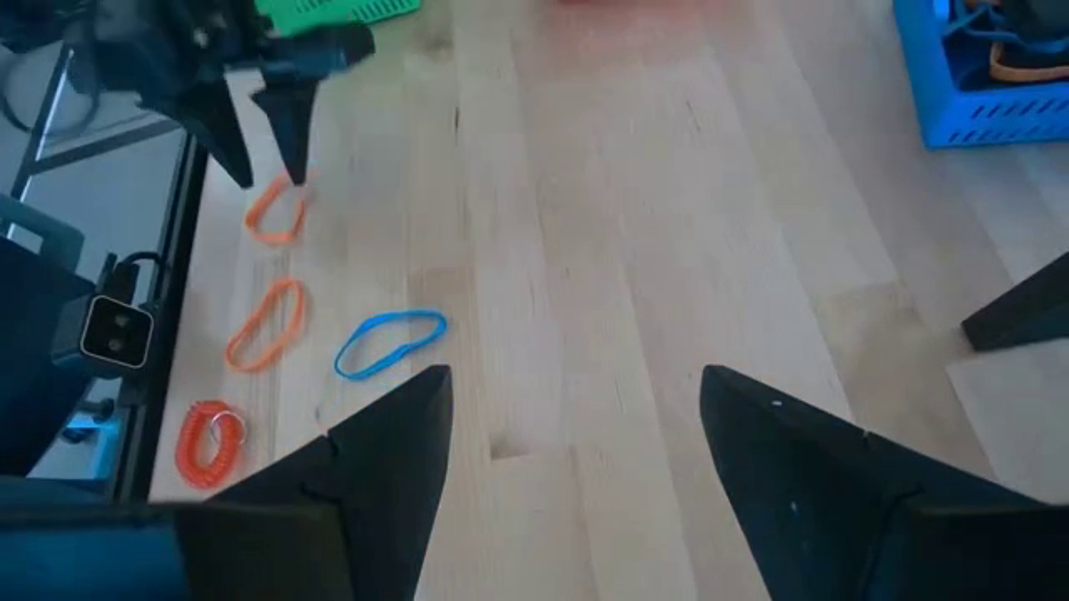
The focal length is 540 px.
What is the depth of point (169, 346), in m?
0.398
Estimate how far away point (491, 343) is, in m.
0.330
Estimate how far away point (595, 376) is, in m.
0.306
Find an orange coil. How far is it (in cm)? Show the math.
Location: (202, 476)
Edge pixels: (194, 484), (223, 403)
Size in pixels = sqrt((223 - 194)^2 + (484 - 403)^2) = 86 px
Real size: about 5.2 cm
Distance = focal length * real size / size in pixels = 540 * 5.2 / 86 = 32.7 cm
